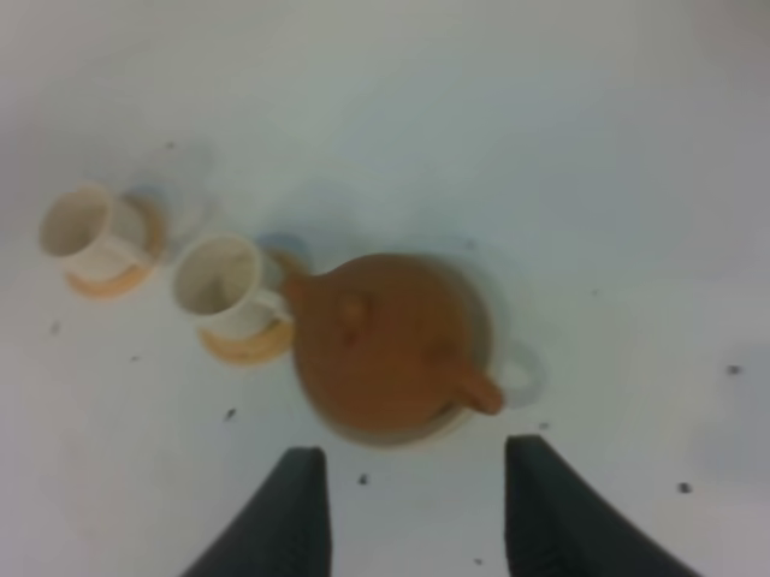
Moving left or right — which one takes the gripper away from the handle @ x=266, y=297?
Right
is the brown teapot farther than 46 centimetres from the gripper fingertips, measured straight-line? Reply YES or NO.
NO
